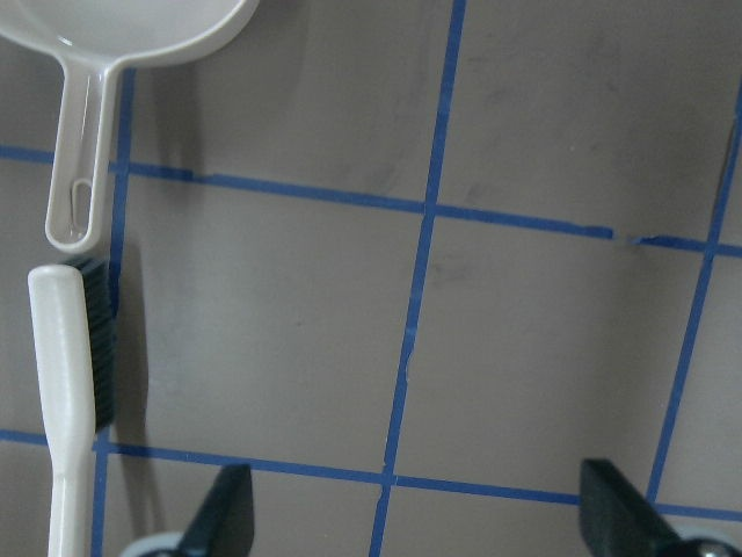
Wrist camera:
How far do the fingertips need to slide left or right to match up with the dustpan handle at (88,95)?
A) right by 21.1 centimetres B) left by 21.1 centimetres
B)

The dustpan handle at (88,95) — depth?
A) 66.6 centimetres B) 37.1 centimetres
B)

To aim at the dustpan handle at (88,95), must I shift up or down in what my camera sees?
A) up B) down
A)

